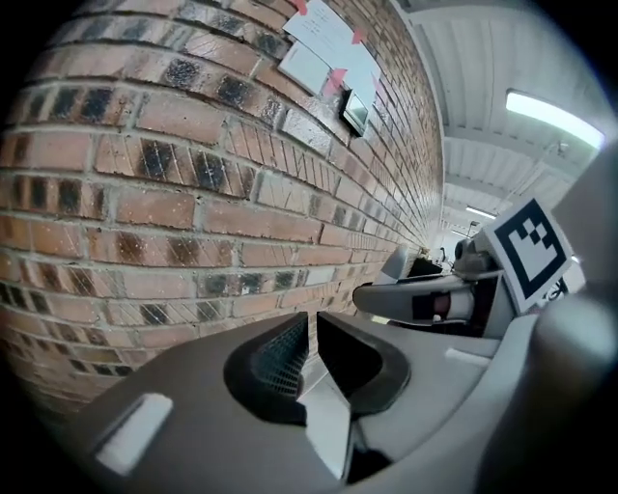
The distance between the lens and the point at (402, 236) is 87 cm.
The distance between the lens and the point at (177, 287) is 18 cm.
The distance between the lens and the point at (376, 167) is 40 cm.
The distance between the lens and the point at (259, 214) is 23 cm.
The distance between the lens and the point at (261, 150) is 19 cm.
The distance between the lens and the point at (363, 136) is 32 cm.
